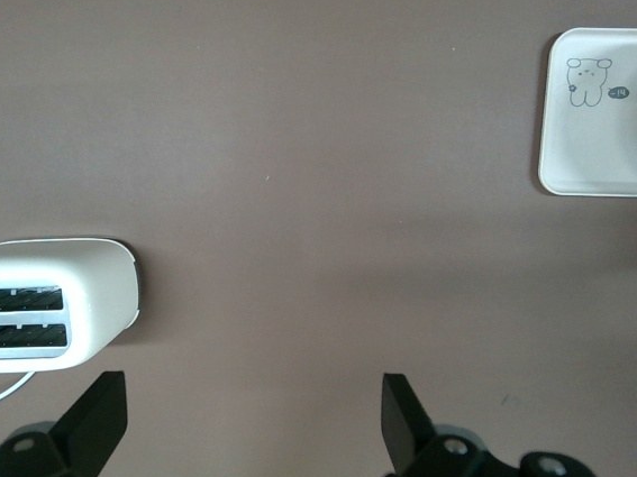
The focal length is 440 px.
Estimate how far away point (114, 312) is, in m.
0.535
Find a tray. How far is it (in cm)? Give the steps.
Position in the image: (592, 129)
Opposite edges: (587, 28), (587, 195)
Size in pixels = 195 − 28 = 167 px
Physical size ≈ 22.5 cm
Distance = focal length × physical size / size in pixels = 440 × 22.5 / 167 = 59.3 cm
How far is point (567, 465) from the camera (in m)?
0.094
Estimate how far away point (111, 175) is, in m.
0.606
